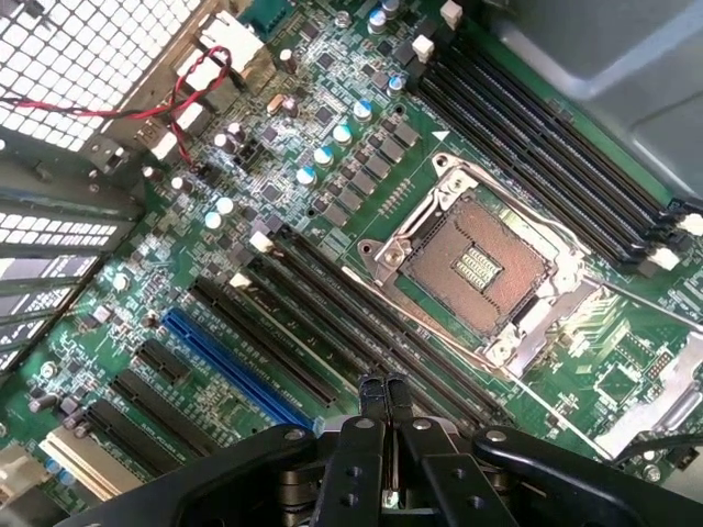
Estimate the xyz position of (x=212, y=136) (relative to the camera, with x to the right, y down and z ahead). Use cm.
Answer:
(-6.8, -6.5, 21.3)

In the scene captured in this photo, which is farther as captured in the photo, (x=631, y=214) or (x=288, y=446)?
(x=631, y=214)

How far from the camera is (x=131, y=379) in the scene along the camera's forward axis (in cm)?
21.3

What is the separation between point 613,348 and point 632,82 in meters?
0.123

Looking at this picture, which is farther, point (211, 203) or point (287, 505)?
point (211, 203)

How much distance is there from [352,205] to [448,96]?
2.82 inches

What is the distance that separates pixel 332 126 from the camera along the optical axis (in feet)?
0.697

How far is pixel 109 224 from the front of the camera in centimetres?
19.4

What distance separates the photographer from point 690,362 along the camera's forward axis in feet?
0.514

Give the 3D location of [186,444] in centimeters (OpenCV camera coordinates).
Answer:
(-8.1, 8.7, 21.2)

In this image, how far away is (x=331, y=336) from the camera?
0.216 metres

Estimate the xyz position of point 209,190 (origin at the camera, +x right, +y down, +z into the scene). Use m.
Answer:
(-0.070, -0.039, 0.215)

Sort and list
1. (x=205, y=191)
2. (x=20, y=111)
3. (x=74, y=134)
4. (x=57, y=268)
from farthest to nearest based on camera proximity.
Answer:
(x=205, y=191), (x=57, y=268), (x=74, y=134), (x=20, y=111)

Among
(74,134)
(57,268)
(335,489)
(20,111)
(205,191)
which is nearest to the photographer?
(335,489)

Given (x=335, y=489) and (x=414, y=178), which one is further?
(x=414, y=178)

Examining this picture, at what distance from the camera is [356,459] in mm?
91

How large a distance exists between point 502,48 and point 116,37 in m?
0.169

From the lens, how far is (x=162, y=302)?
0.712 ft

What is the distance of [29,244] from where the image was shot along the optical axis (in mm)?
156

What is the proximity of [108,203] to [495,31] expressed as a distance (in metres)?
0.199

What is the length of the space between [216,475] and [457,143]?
0.593ft

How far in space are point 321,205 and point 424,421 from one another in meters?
0.124

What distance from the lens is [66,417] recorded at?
0.216 m
